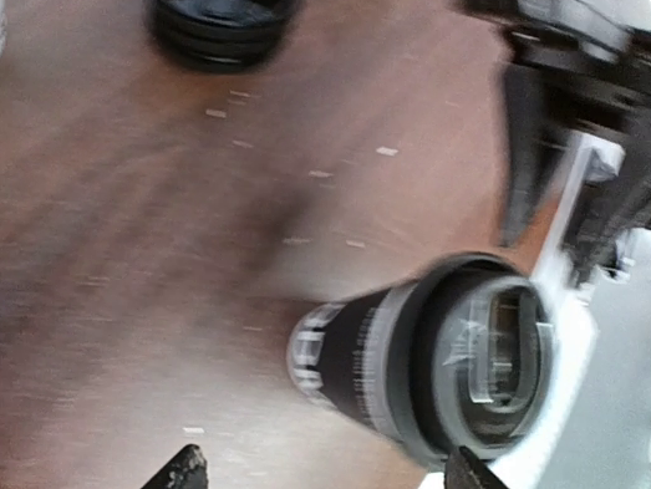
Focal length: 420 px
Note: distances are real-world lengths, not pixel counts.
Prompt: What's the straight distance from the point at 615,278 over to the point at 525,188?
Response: 15.9 inches.

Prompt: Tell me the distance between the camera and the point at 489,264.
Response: 6.1 inches.

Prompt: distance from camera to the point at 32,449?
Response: 6.1 inches.

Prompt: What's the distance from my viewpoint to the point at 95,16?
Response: 8.3 inches.

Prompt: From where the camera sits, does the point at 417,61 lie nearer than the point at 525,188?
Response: No.

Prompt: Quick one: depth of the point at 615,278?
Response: 17.5 inches.

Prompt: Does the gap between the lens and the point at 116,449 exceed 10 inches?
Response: No.

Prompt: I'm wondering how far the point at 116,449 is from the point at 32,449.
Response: 1.8 inches.

